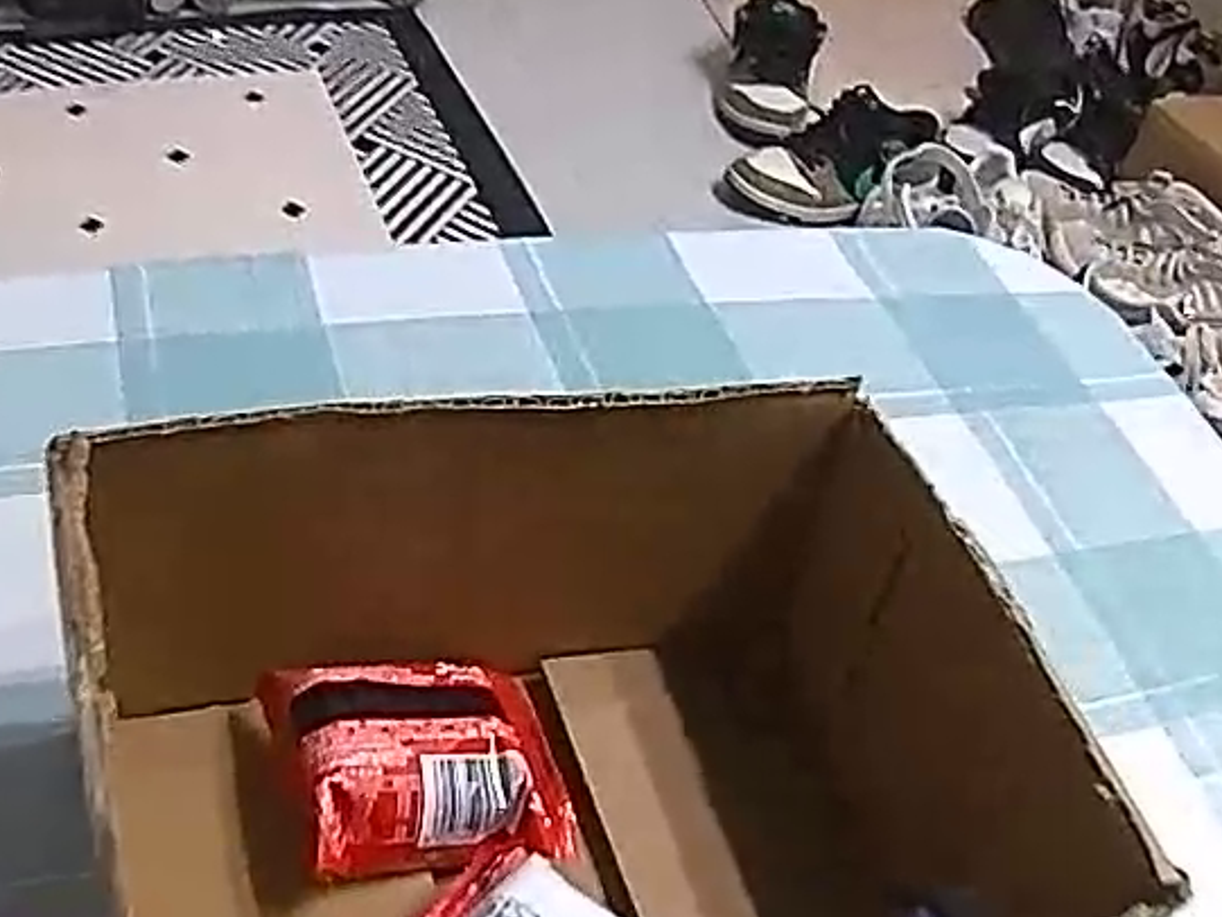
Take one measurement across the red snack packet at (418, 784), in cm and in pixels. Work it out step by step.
True size ≈ 5.9 cm
Edges: (407, 665), (427, 868)
Size in the image = √((427 − 407)² + (868 − 665)²) = 204 px
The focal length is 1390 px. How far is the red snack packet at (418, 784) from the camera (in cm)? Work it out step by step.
Distance = focal length × true size / size in the image = 1390 × 5.9 / 204 = 40.2 cm
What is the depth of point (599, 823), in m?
0.425
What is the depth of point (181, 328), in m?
0.587
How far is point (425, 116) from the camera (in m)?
1.896
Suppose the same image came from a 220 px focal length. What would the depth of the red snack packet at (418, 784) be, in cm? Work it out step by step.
Distance = focal length × true size / size in the image = 220 × 5.9 / 204 = 6.4 cm
